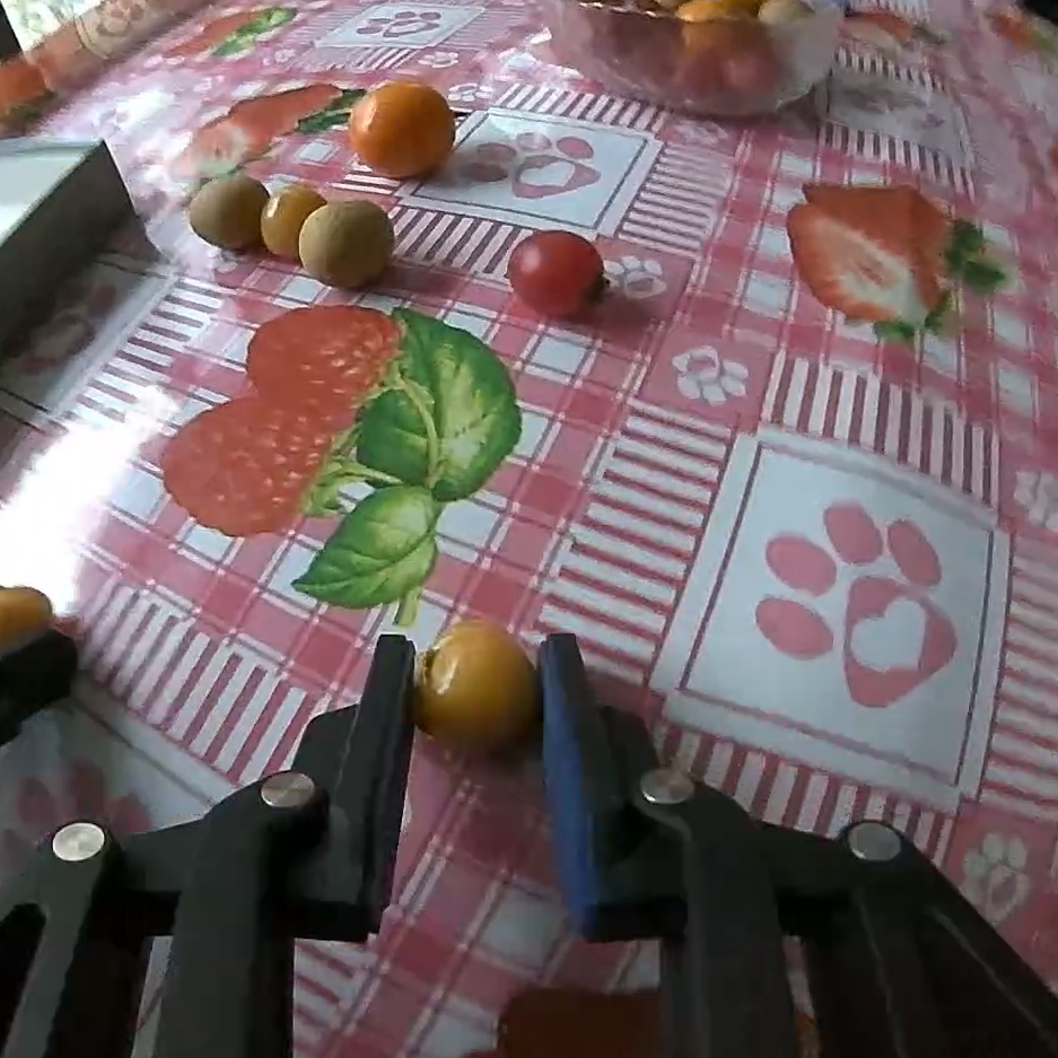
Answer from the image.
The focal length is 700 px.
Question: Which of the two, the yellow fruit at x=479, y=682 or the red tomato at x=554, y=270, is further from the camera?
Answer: red tomato

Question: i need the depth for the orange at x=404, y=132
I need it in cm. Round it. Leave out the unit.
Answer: 20

